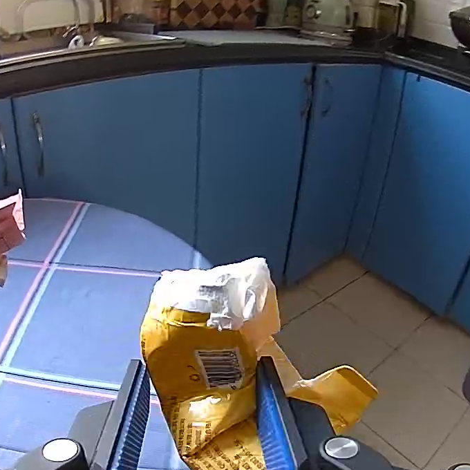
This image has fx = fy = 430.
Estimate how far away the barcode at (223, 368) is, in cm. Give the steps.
Real span ≈ 1.1 cm
Opposite edges: (201, 370), (242, 367)
Span in pixels = sqrt((242 - 201)^2 + (370 - 367)^2) = 41 px
Depth = focal length * real span / span in pixels = 430 * 1.1 / 41 = 11.5 cm
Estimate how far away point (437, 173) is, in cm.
113.0
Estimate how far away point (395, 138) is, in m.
1.210
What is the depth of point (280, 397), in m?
0.095
